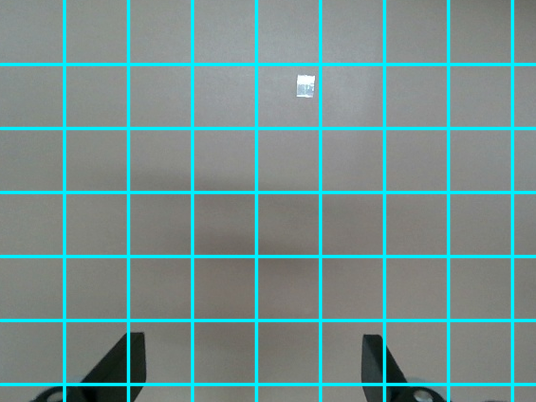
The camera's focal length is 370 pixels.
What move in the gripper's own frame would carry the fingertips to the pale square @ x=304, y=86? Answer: Right: 1.9 inches, then up: 7.6 inches, then forward: 14.7 inches.
